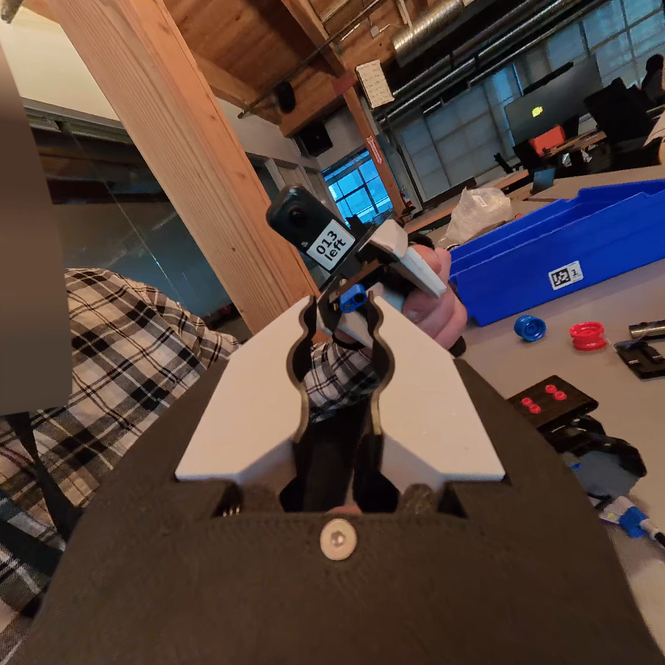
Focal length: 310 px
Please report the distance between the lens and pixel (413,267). 17.6 cm.
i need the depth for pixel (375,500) 28.0 cm.
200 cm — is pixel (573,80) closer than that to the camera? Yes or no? No.
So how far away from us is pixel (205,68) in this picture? 346.8 cm.
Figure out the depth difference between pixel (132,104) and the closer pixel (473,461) 64.4 cm.
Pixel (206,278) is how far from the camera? 261.7 cm.
